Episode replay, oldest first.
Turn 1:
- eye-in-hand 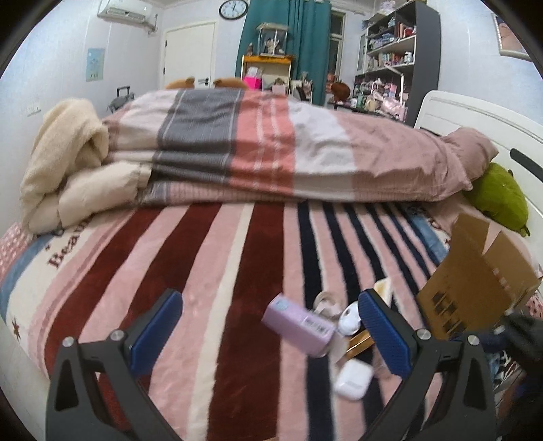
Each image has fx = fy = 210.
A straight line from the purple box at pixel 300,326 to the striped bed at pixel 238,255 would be 18.0 cm long.
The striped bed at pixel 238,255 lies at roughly 36.3 cm from the camera.
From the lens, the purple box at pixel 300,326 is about 22.4 cm away.
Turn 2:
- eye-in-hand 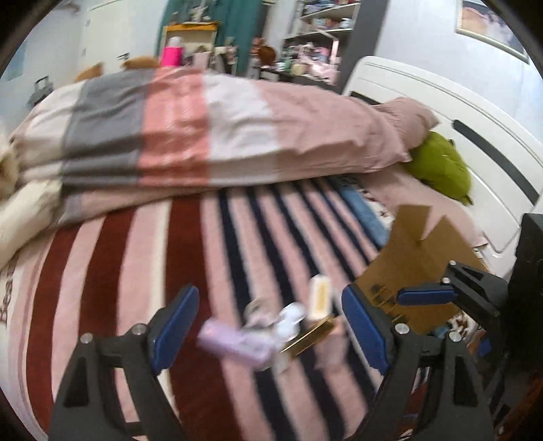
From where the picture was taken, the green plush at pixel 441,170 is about 55.7 cm away.
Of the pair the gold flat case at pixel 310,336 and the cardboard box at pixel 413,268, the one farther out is the gold flat case.
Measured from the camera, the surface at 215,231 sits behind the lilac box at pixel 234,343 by 17.6 cm.
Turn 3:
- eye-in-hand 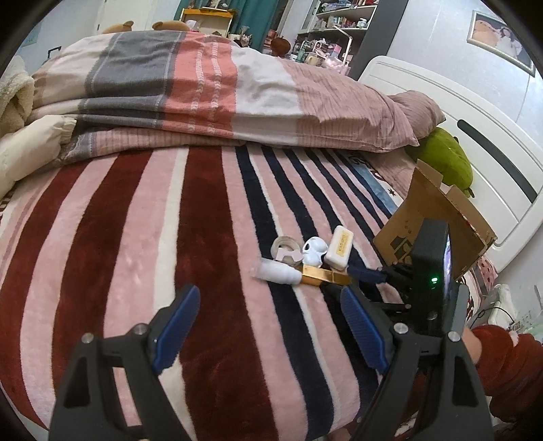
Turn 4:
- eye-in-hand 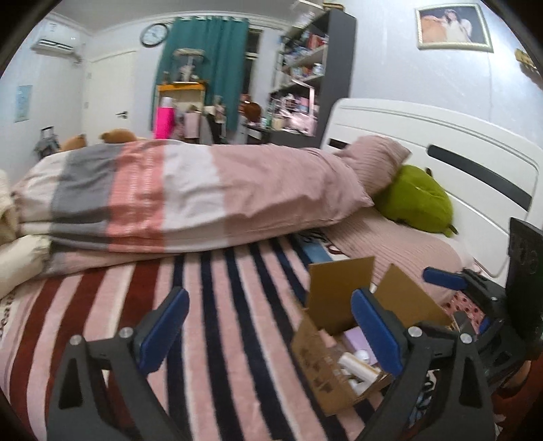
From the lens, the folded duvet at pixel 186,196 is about 50.4 cm away.
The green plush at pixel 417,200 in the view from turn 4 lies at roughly 58.6 cm from the camera.
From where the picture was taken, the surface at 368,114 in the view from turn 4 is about 102.0 cm away.
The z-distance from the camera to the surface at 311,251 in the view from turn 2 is 40.8 cm.
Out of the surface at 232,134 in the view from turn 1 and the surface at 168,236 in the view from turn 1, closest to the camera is the surface at 168,236 in the view from turn 1.
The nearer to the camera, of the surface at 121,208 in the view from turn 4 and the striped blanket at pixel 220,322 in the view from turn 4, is the striped blanket at pixel 220,322 in the view from turn 4.
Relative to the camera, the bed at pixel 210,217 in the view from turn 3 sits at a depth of 28.5 cm.
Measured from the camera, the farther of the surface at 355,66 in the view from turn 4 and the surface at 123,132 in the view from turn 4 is the surface at 355,66 in the view from turn 4.
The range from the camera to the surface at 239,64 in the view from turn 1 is 211.4 cm.
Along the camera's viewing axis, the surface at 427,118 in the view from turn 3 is 52.7 cm out.
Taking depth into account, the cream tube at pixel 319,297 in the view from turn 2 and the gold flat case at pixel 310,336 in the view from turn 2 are 7.2 cm apart.
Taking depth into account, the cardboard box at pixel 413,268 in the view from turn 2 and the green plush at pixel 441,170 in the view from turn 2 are 61.9 cm apart.
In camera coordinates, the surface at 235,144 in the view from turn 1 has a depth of 47.4 cm.
